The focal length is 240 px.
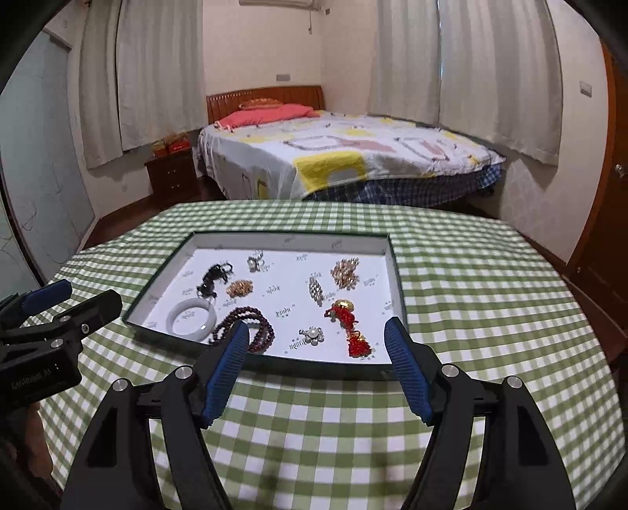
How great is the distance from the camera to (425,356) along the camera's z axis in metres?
0.085

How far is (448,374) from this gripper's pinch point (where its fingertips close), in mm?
74

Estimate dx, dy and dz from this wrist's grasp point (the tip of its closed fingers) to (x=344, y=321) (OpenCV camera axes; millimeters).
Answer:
(27, 27, 124)

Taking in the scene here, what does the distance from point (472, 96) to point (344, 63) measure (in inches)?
60.22

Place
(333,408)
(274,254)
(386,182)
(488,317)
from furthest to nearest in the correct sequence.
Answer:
1. (386,182)
2. (274,254)
3. (488,317)
4. (333,408)

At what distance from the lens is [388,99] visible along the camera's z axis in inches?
64.19

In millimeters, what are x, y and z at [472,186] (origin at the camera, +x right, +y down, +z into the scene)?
(844, -411, 1066)

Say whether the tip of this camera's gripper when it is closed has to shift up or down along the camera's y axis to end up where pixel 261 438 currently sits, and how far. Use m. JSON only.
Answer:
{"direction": "down", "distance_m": 0.114}

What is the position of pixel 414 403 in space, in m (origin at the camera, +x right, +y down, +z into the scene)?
(0.036, 0.052, 0.073)

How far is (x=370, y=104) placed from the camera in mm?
1833

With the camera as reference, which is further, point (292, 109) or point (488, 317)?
point (292, 109)

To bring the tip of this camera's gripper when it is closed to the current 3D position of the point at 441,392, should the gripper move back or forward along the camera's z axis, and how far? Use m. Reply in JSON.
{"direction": "back", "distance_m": 0.062}

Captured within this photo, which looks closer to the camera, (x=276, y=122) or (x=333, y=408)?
(x=333, y=408)

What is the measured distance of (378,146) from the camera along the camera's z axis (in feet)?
2.487

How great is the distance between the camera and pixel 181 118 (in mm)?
1724

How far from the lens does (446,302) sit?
0.273 meters

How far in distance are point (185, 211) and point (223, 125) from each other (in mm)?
1683

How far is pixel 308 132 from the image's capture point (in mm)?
989

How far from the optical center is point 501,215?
4.231 feet

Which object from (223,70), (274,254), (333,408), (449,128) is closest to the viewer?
(333,408)

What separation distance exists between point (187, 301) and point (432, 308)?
313 mm

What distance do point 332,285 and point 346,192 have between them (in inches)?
16.49

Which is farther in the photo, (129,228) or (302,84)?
(302,84)

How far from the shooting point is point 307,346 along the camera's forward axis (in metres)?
0.238

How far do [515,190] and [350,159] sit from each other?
1319 millimetres

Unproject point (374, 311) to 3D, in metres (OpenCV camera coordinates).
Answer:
(0.066, 0.057, 0.271)

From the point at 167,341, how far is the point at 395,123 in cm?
187.8
